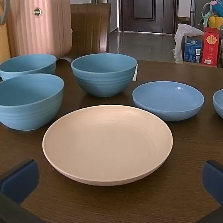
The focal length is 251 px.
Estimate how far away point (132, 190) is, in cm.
31.7
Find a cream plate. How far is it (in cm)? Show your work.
Location: (107, 144)
Opposite edges: (42, 145), (172, 145)
Apparent size = 172 - 42 = 130 px
Physical size: about 19.4 cm
Distance = focal length * physical size / apparent size = 251 * 19.4 / 130 = 37.5 cm
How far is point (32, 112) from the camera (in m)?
0.392
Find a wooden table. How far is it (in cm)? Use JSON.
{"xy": [188, 196], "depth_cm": 30.3}
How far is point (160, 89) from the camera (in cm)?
55.7
